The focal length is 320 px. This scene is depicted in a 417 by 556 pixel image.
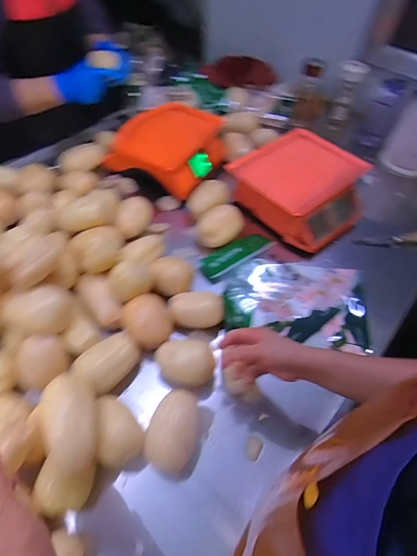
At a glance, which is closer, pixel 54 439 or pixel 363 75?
pixel 54 439

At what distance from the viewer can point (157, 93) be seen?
3.702 ft

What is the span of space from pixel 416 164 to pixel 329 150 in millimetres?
379

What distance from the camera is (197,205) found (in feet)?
2.923

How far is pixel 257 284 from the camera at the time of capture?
2.393 ft

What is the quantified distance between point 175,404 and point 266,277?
0.354m

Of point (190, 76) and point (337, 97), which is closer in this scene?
point (337, 97)

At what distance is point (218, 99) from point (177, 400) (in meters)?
1.137

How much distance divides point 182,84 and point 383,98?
79.8 centimetres

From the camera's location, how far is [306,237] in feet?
2.588

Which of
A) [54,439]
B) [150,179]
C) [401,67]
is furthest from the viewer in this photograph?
[401,67]

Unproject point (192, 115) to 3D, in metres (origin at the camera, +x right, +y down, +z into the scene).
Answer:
(-0.048, -0.494, 0.978)

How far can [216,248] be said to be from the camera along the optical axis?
31.91 inches

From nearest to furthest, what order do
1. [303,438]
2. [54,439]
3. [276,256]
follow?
[54,439], [303,438], [276,256]

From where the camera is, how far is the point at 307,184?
3.122ft

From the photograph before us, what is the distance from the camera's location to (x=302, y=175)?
0.945m

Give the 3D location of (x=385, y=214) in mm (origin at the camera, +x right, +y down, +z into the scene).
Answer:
(727, -260, 1318)

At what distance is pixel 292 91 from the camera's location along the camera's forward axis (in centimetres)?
117.2

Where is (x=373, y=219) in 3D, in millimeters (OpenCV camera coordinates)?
(691, -243, 1344)

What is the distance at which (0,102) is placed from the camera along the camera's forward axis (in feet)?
2.936

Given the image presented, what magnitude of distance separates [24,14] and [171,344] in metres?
0.898

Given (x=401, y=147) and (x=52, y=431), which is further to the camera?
(x=401, y=147)

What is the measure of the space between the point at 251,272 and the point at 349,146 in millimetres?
774
